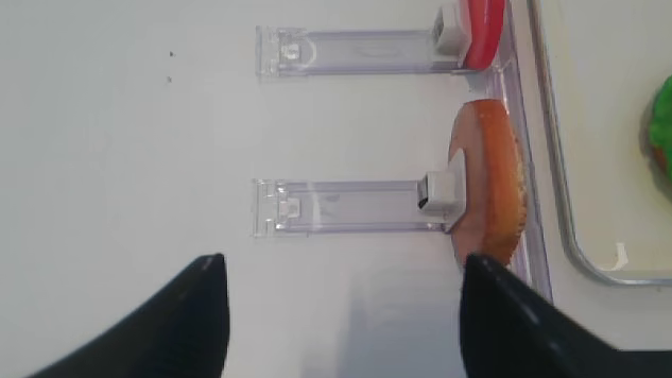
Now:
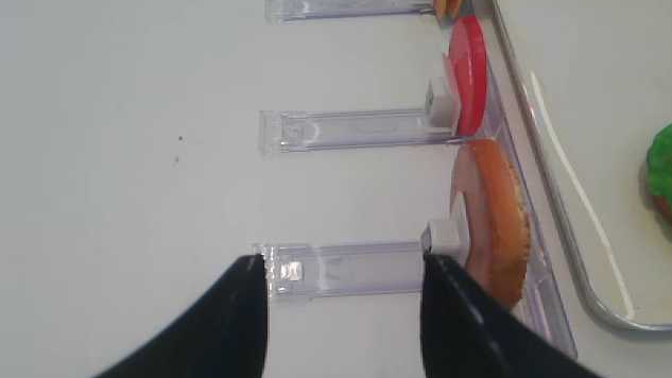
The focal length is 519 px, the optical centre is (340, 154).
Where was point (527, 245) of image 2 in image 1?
[522, 222]
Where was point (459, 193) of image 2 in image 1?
[460, 149]
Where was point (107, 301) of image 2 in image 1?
[109, 229]
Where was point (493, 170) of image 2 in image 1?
[498, 144]
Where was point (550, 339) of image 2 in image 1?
[530, 282]
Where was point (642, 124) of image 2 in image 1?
[656, 60]
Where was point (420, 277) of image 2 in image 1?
[413, 217]
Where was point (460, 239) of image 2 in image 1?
[456, 194]
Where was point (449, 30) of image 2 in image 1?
out of view
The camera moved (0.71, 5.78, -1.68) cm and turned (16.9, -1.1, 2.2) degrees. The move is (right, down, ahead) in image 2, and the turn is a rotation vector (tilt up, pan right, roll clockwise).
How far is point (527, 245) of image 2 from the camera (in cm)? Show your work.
Same point in image 1: (522, 222)
Lens distortion: small
With the camera's turn undone = (522, 222) rotated by (-16.9, 1.1, -2.2) degrees = (556, 382)
Parallax in y = 382 - 245 = 137 px
Pixels from centre = 382 - 154 = 228 px
Depth = (focal length · move down - pixels from centre · move ahead) / parallax = (519 · 5.78 - 228 · (-1.68)) / 137 = (2999.82 - (-383.04)) / 137 = 3382.86 / 137 = 24.7 cm
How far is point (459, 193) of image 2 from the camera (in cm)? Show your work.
Same point in image 1: (460, 149)
Lens distortion: small
With the camera's turn undone = (460, 149) rotated by (-16.9, 1.1, -2.2) degrees = (478, 301)
Parallax in y = 301 - 193 = 108 px
Pixels from centre = 301 - 154 = 147 px
Depth = (focal length · move down - pixels from centre · move ahead) / parallax = (519 · 5.78 - 147 · (-1.68)) / 108 = (2999.82 - (-246.96)) / 108 = 3246.78 / 108 = 30.1 cm
